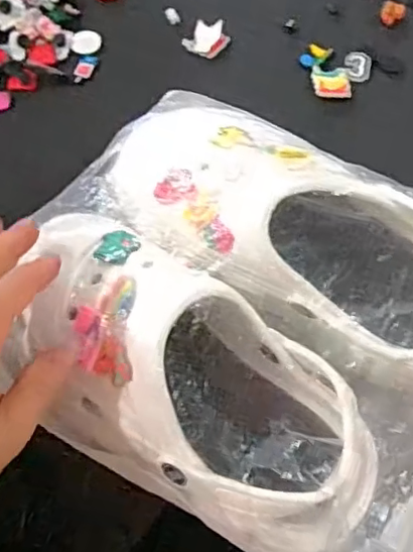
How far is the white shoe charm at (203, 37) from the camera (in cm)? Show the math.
Edges: (181, 40), (230, 40)
Physical span ≈ 4.2 cm
Span in the image = 230 - 181 = 49 px
Focal length ≈ 590 px
Distance = focal length × physical span / span in the image = 590 × 4.2 / 49 = 50.6 cm
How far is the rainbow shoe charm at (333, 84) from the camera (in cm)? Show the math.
Edges: (310, 82), (351, 82)
Physical span ≈ 3.3 cm
Span in the image = 351 - 310 = 41 px
Distance = focal length × physical span / span in the image = 590 × 3.3 / 41 = 47.5 cm
